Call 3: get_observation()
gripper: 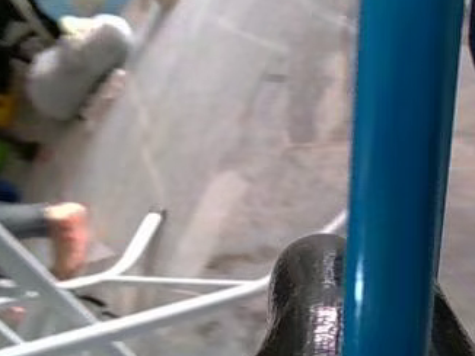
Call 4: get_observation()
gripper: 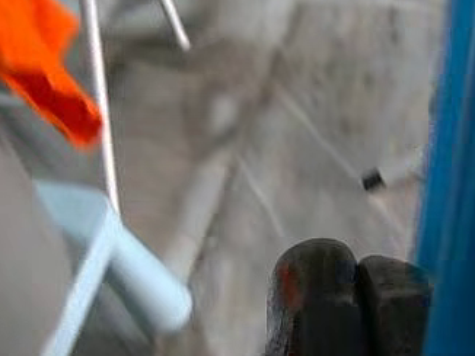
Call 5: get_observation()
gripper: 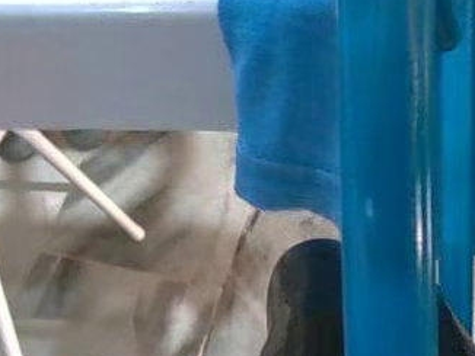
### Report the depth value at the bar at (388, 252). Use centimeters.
5.1

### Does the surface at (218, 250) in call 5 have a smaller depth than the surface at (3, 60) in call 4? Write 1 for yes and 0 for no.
0

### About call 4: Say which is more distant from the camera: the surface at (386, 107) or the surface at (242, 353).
surface at (386, 107)

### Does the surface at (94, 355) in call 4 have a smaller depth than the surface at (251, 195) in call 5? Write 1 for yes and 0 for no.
0

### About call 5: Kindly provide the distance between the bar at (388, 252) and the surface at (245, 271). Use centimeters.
91.8

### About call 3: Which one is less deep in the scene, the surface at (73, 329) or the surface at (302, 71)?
surface at (73, 329)

